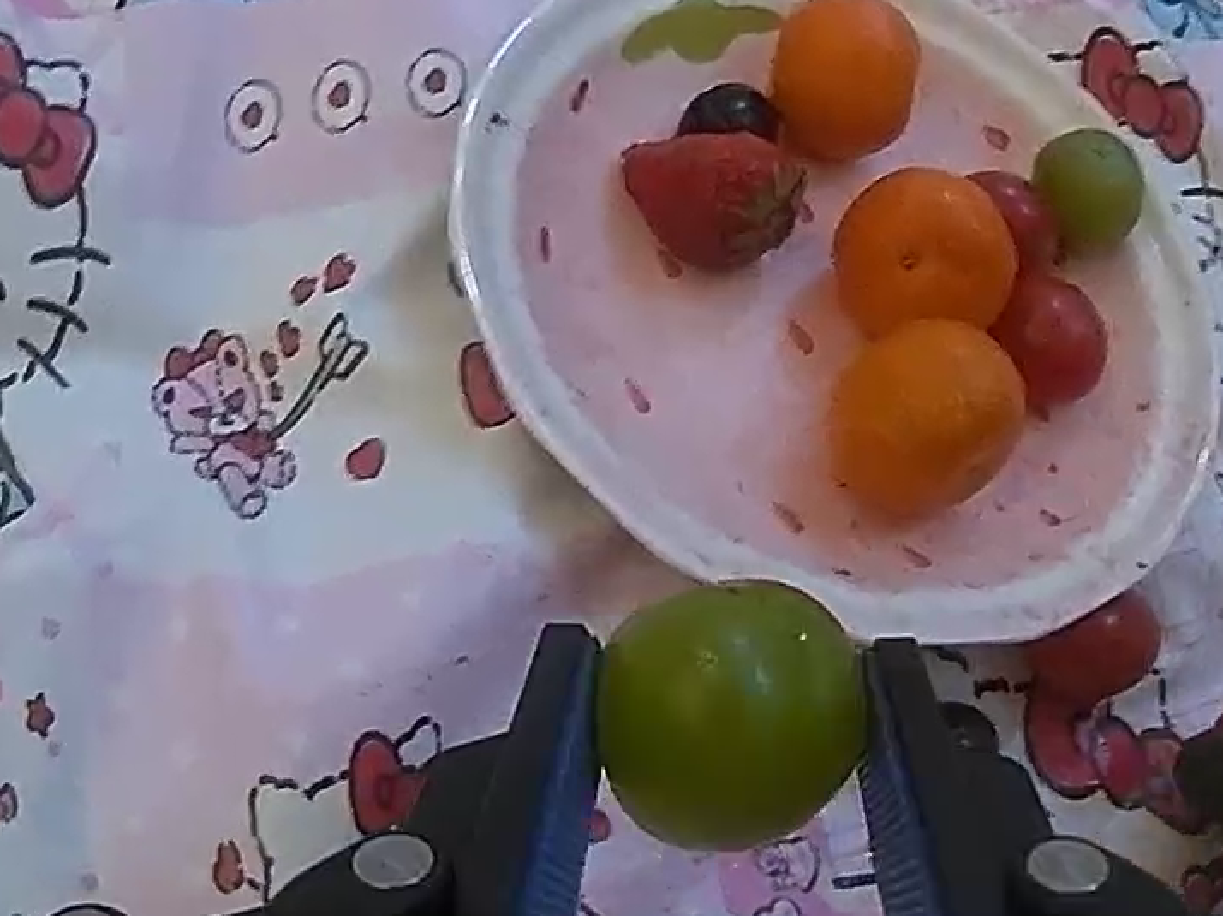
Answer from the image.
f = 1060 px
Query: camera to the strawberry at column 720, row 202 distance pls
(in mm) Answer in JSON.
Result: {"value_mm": 234}
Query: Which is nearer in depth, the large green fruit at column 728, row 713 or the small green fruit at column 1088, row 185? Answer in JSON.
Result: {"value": "large green fruit"}
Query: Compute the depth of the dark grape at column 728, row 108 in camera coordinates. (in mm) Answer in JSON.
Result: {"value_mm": 258}
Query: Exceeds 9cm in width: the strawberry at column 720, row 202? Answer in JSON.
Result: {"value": false}
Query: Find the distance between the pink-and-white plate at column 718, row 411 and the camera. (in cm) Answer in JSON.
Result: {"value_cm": 23.7}
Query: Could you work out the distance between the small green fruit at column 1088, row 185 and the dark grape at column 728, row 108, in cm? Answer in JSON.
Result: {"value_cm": 9.8}
